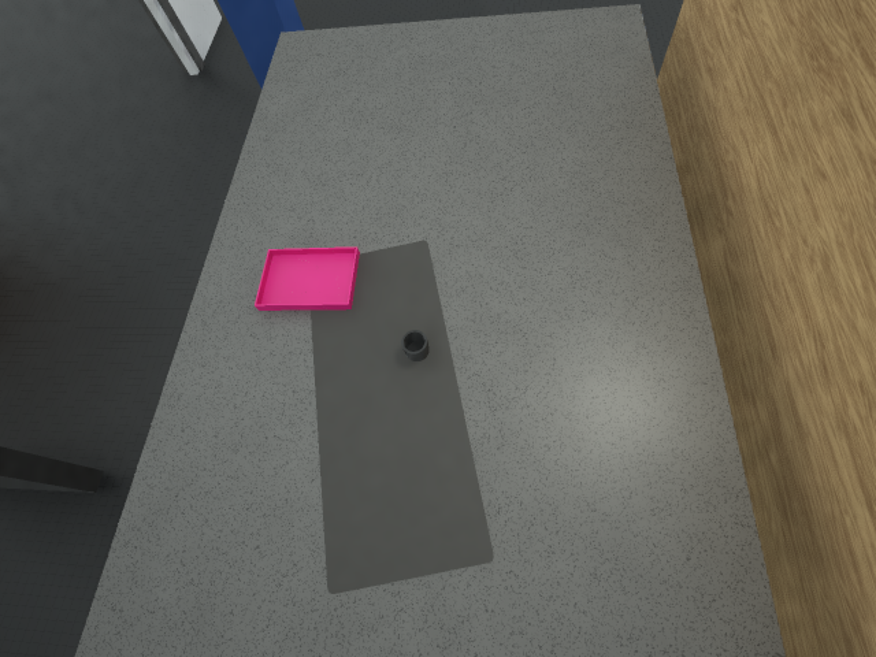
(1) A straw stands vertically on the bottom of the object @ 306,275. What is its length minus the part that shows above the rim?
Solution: Approx. 0.5 in
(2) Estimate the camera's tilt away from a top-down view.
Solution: Approx. 27°
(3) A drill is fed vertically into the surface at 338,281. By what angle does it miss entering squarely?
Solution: Approx. 0°
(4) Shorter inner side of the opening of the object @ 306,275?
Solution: Approx. 4.1 in
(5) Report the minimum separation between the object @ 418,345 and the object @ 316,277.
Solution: Approx. 4.4 in
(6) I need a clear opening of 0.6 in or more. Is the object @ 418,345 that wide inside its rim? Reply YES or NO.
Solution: YES
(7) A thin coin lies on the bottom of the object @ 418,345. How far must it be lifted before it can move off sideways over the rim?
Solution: Approx. 1.1 in
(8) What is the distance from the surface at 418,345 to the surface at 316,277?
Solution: Approx. 8.5 in
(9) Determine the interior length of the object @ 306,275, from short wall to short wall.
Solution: Approx. 5.9 in
